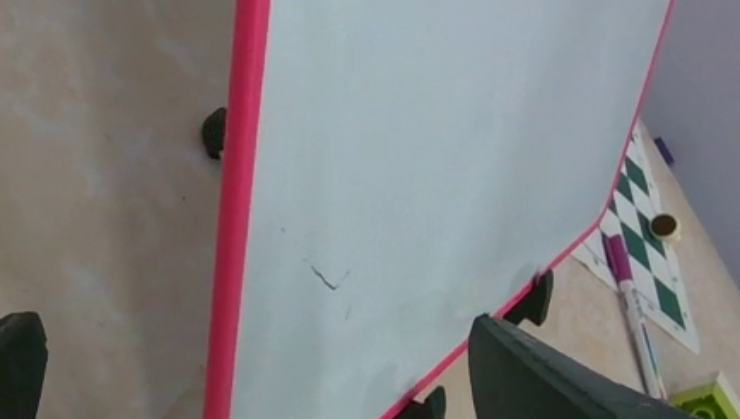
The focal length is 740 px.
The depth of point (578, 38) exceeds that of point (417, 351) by 49 mm.
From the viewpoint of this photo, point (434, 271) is 286 mm away.
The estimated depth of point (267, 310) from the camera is 187 mm.
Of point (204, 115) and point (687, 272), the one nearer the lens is point (204, 115).
